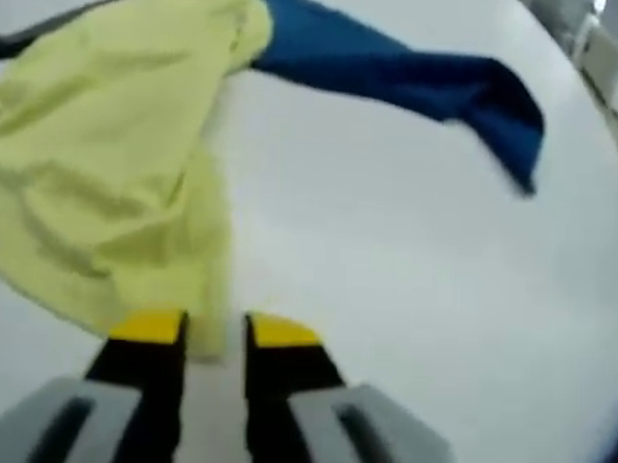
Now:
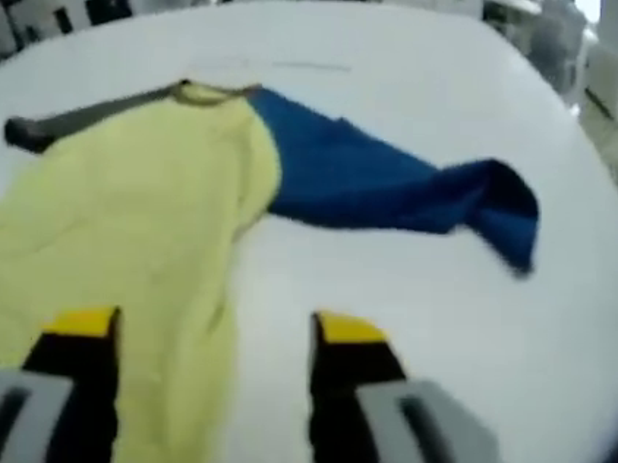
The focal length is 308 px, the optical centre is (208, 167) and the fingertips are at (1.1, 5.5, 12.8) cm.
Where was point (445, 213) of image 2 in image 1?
[442, 100]
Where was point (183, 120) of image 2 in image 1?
[171, 5]
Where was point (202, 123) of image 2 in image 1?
[191, 7]
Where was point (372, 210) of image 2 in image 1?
[364, 78]
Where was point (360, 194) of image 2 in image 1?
[353, 60]
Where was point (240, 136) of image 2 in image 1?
[231, 15]
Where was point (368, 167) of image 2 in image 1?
[362, 44]
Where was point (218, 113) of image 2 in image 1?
out of view
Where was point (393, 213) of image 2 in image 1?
[386, 85]
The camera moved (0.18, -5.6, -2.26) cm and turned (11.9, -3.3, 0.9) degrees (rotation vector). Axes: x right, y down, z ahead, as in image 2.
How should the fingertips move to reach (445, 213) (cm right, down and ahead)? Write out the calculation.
Same point in image 1: (442, 100)
Lens distortion: too large to triangulate
Depth ≈ 18.5 cm
Right of the camera ≈ 18.4 cm
Down from the camera ≈ 3.5 cm
Offset = (right, down, depth) - fingertips = (18.4, 3.5, 18.5) - (1.1, 5.5, 12.8) = (17.3, -2.0, 5.7) cm
Would closing now pinch that exact spot? no
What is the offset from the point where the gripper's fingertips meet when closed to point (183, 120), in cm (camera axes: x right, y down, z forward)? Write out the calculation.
Same point in image 1: (171, 5)
Lens distortion: too large to triangulate
Depth ≈ 36.5 cm
Right of the camera = (x - centre x) × depth / focal length = (183 - 208) × 36.5 / 308 = -3.0 cm
Down from the camera = (y - centre y) × depth / focal length = (120 - 167) × 36.5 / 308 = -5.6 cm
Offset = (right, down, depth) - fingertips = (-3.0, -5.6, 36.5) - (1.1, 5.5, 12.8) = (-4.1, -11.1, 23.7) cm
Would closing now pinch that exact spot? no
